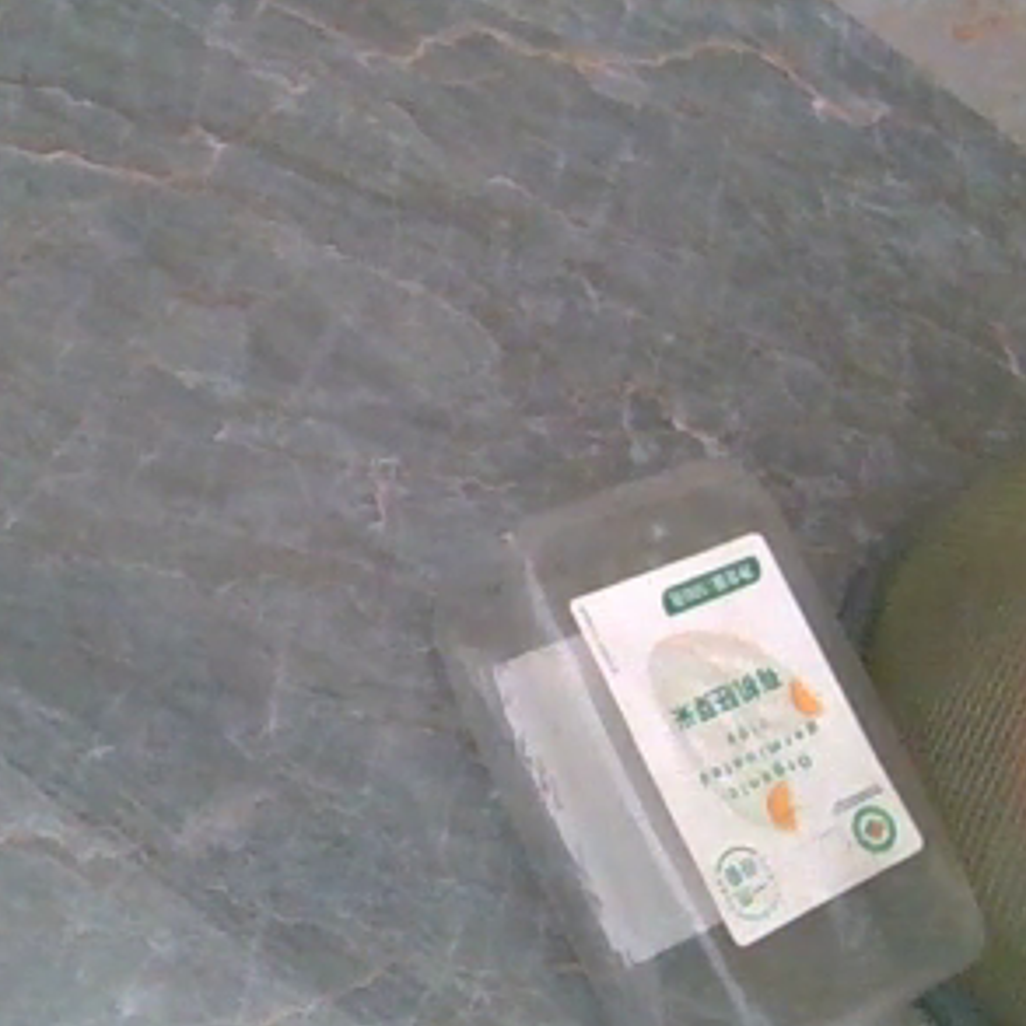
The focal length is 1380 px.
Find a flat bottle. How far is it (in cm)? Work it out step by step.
Position in the image: (726, 782)
Opposite edges: (554, 907), (896, 737)
Size in pixels = √((896 − 554)² + (907 − 737)²) = 382 px
Real size ≈ 9.3 cm
Distance = focal length × real size ÷ size in pixels = 1380 × 9.3 ÷ 382 = 33.6 cm
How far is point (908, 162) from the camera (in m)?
0.505
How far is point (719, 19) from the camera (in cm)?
50.1
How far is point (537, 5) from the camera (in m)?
0.473
